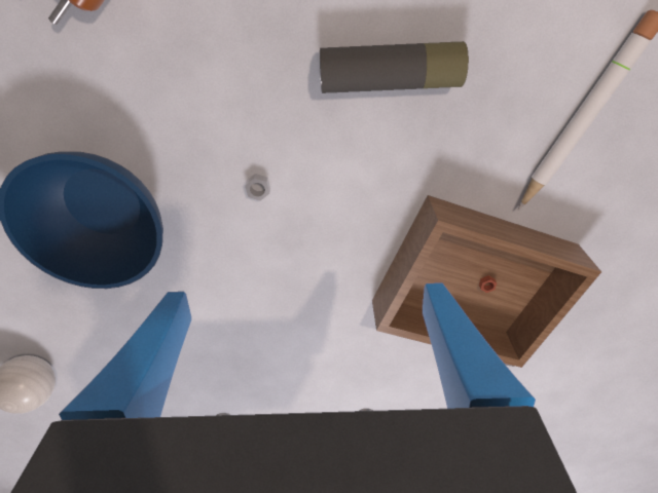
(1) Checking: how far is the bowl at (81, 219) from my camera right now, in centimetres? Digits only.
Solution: 28.3
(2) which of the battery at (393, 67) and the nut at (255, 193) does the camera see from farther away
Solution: nut
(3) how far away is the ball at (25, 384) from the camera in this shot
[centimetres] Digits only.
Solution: 32.2
